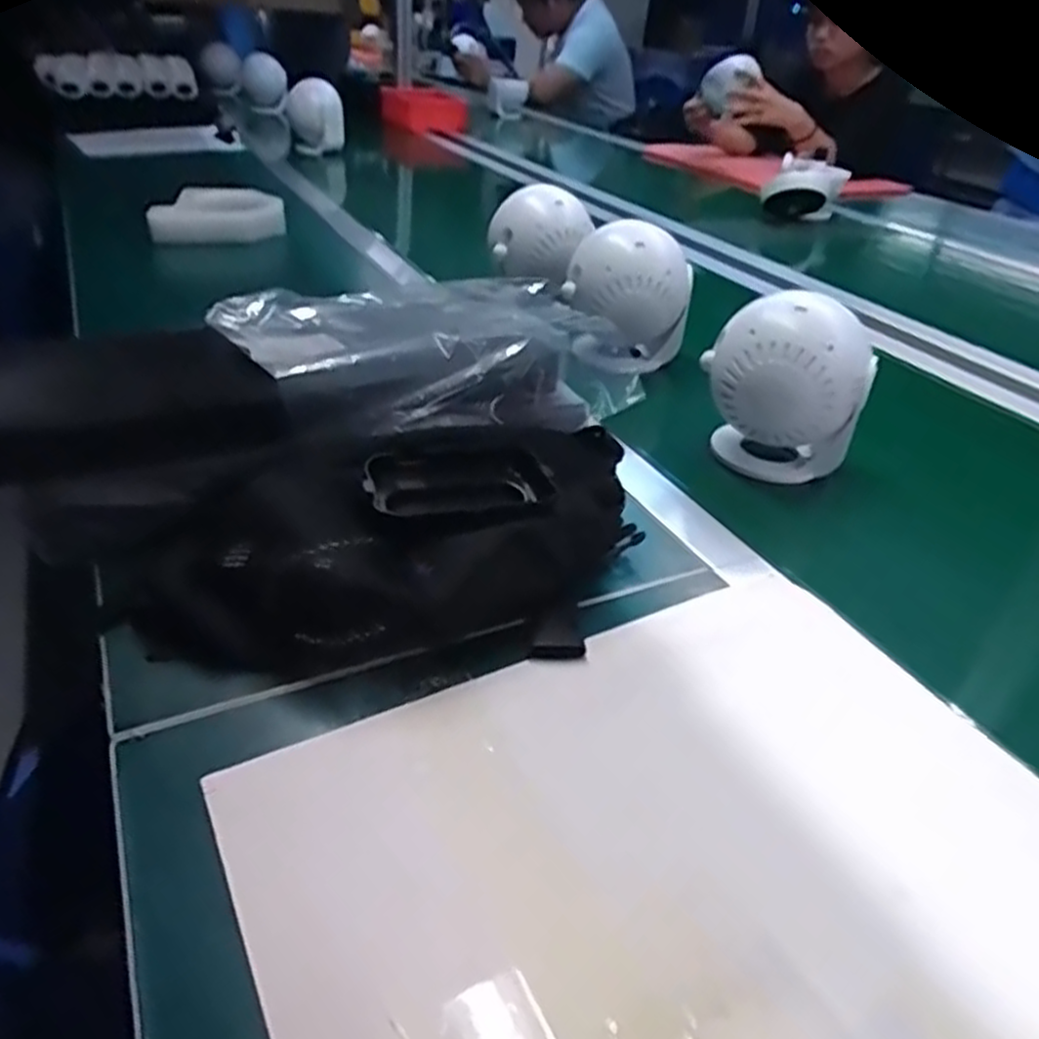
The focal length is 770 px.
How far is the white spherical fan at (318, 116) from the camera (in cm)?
153.0
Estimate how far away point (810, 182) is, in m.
1.314
